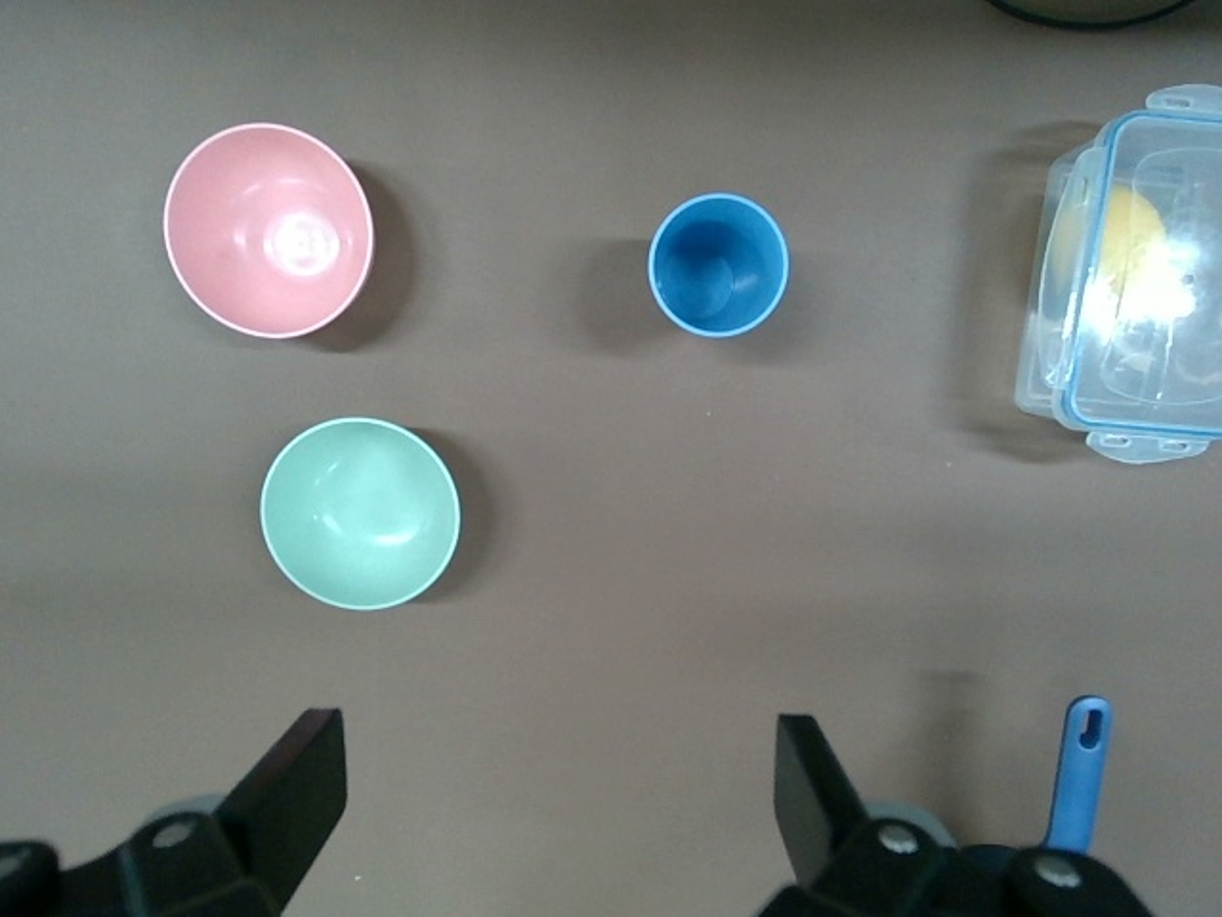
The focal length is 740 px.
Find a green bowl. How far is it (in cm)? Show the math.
Position in the image: (358, 507)
Opposite edges: (262, 514), (459, 514)
Apparent size = 459 - 262 = 197 px
Actual size ≈ 13.5 cm
Distance from the camera = focal length × actual size / apparent size = 740 × 13.5 / 197 = 50.7 cm
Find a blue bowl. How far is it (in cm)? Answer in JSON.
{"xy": [718, 256], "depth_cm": 53.2}
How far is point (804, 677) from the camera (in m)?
0.590
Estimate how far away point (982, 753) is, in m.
0.602
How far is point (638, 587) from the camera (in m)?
0.576
